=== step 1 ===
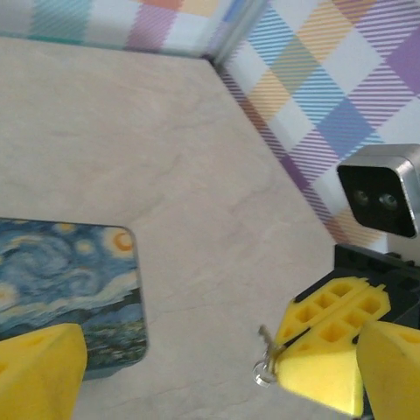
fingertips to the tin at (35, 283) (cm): 23.1
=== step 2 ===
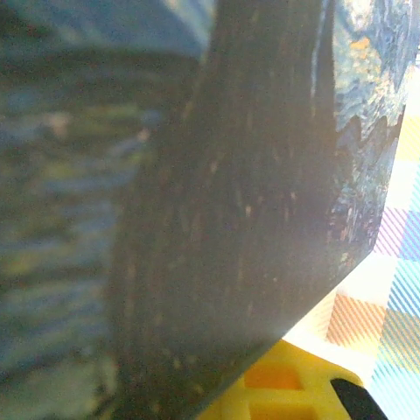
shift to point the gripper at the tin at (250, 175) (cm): right 0.4 / up 5.2
